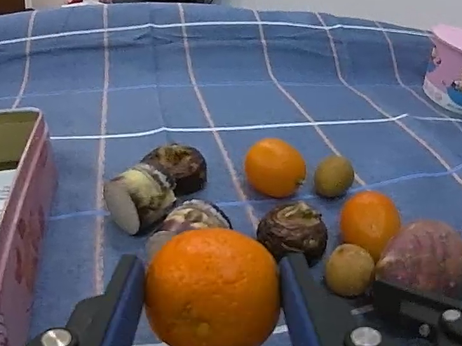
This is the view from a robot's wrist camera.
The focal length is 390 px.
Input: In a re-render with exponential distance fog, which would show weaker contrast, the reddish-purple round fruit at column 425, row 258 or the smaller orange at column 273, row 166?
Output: the smaller orange
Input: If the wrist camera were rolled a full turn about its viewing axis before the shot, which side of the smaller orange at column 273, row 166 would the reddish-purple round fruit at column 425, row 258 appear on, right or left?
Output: right
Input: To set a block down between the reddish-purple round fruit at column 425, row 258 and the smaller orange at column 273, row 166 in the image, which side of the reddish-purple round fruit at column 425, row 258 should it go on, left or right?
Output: left
